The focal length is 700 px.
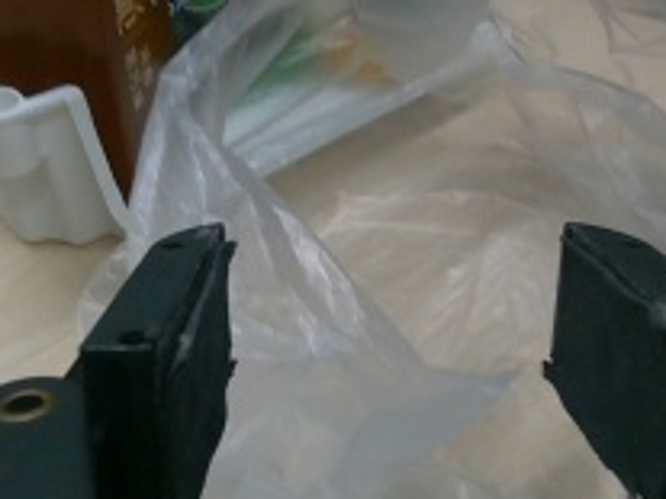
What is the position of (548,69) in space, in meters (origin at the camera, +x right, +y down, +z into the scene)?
(0.093, -0.078, 0.297)

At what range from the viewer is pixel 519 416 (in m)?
0.247

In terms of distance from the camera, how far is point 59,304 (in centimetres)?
27.1

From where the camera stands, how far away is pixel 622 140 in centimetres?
29.0

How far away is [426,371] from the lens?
160 millimetres

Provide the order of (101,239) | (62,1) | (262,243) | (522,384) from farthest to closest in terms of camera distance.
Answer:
(101,239), (522,384), (62,1), (262,243)

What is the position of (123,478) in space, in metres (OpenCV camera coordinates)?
(-0.022, 0.024, 0.073)

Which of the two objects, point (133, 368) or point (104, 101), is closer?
point (133, 368)

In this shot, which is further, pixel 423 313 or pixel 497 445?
pixel 423 313

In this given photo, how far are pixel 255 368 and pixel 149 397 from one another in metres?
0.079

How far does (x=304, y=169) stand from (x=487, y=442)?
15.5 centimetres

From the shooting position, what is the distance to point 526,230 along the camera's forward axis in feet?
1.025

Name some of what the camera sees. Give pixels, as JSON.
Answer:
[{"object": "clear bag", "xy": [413, 323]}]

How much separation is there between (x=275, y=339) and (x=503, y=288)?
16.1 cm

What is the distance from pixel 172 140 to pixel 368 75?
0.178 m

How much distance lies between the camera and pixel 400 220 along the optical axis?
31.5cm

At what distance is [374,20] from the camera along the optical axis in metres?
0.226

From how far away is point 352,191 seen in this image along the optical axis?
325mm
